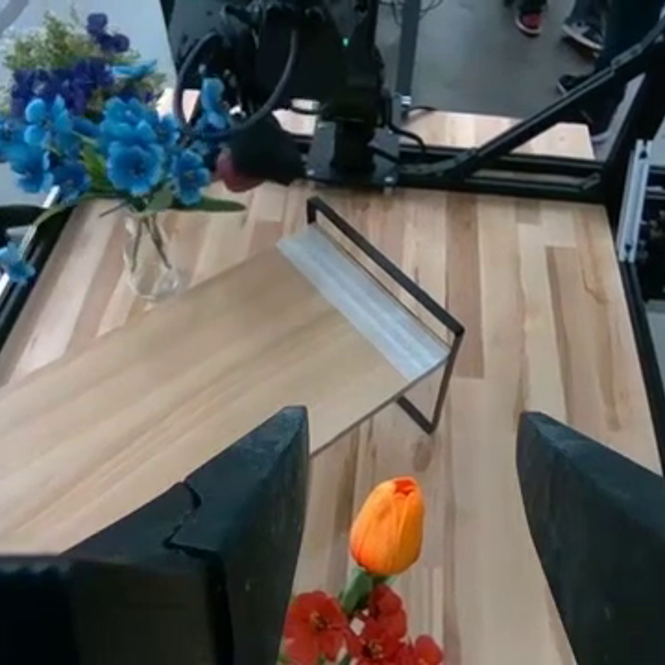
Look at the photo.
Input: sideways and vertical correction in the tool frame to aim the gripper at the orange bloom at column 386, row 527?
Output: The gripper should go 0.2 cm left and 11.5 cm down.
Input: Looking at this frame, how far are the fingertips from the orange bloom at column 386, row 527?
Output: It's 17.0 cm.
